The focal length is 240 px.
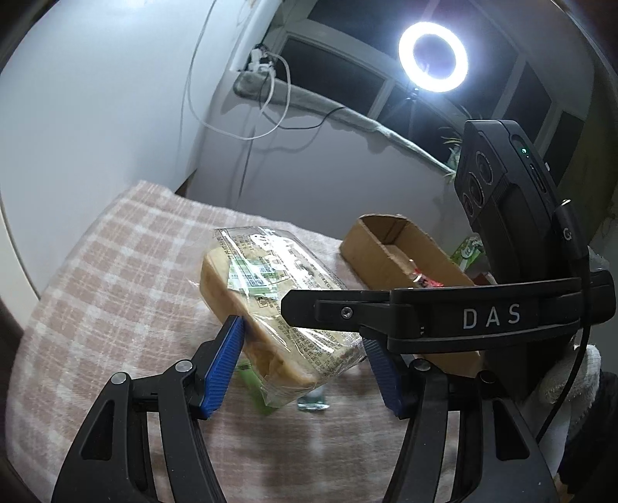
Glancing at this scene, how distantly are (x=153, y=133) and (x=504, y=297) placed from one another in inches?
16.78

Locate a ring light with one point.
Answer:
(433, 56)

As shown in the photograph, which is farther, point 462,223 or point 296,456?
point 462,223

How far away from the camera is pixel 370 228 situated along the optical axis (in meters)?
0.353

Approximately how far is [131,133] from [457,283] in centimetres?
54.6

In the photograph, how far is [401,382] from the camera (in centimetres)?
6.9

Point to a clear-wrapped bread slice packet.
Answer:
(270,306)

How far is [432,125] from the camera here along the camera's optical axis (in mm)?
667

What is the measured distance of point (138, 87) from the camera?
0.177 m

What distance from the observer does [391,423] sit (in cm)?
16.9

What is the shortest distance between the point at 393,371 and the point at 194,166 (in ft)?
2.309

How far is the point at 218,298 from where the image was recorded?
13.0 centimetres

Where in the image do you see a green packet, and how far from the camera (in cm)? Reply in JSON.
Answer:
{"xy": [251, 383], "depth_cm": 15.9}

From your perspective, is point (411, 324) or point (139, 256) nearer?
point (411, 324)

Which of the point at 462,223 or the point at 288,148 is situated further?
the point at 462,223

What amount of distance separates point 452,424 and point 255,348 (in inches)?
9.71

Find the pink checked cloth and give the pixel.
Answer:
[97,290]

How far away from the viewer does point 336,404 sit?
0.559 ft

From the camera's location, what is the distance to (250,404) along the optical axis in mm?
145

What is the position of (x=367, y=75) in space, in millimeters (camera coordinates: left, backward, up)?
(-363, -1053, 1061)

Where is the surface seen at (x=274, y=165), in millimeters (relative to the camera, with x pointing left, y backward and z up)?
(91, -663, 270)
